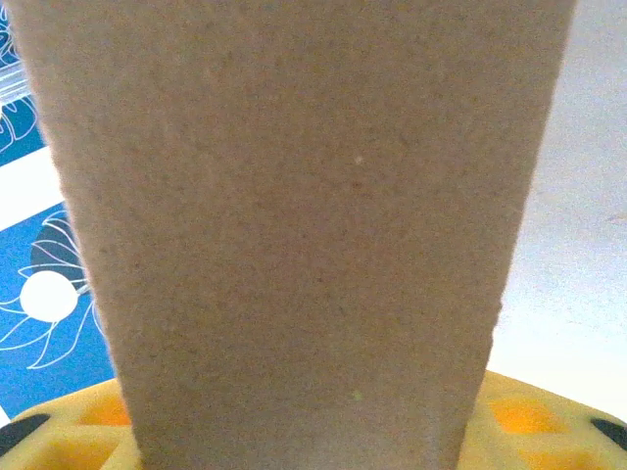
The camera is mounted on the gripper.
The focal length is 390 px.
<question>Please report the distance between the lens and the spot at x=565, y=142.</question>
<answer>~18.1 centimetres</answer>
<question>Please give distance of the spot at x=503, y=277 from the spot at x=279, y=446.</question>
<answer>~4.3 centimetres</answer>
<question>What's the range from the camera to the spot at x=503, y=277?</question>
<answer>~5.5 centimetres</answer>
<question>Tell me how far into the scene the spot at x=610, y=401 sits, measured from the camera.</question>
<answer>~24.4 centimetres</answer>
